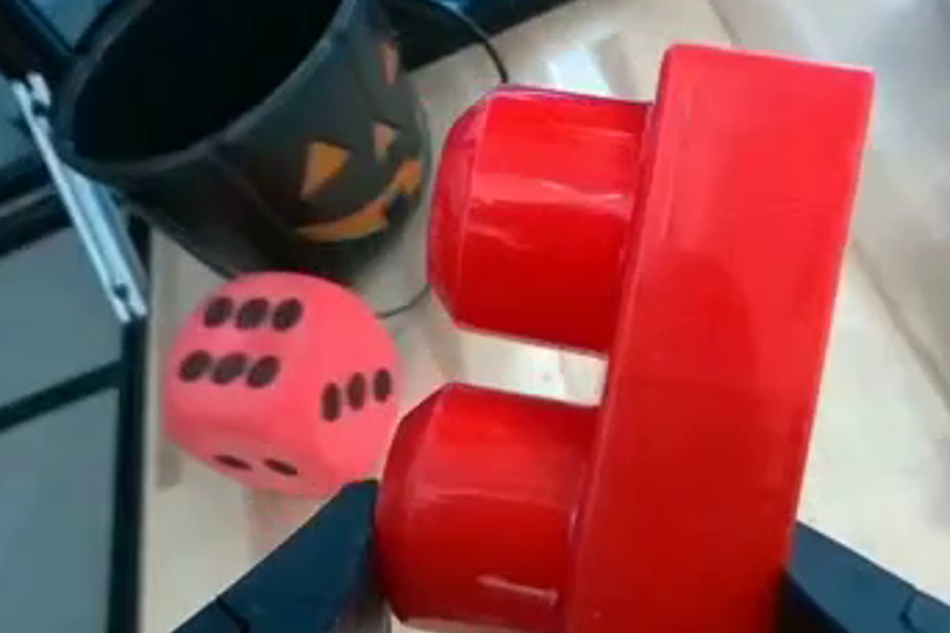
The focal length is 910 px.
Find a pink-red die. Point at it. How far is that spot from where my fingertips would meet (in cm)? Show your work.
Where the fingertips would meet: at (558, 530), depth ≈ 10.9 cm
Pink-red die: at (281, 392), depth ≈ 37.7 cm
Forward = object depth - fingertip depth = 37.7 - 10.9 = 26.8 cm
Right of the fingertips ≈ -8.9 cm
Down from the fingertips ≈ -1.1 cm
Total distance = √(forward² + right² + down²) = √(26.8² + (-8.9)² + (-1.1)²) = 28.3 cm
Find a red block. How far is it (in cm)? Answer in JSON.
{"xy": [637, 220], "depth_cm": 8.1}
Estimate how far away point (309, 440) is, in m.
0.388
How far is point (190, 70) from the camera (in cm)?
51.2
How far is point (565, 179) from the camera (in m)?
0.085
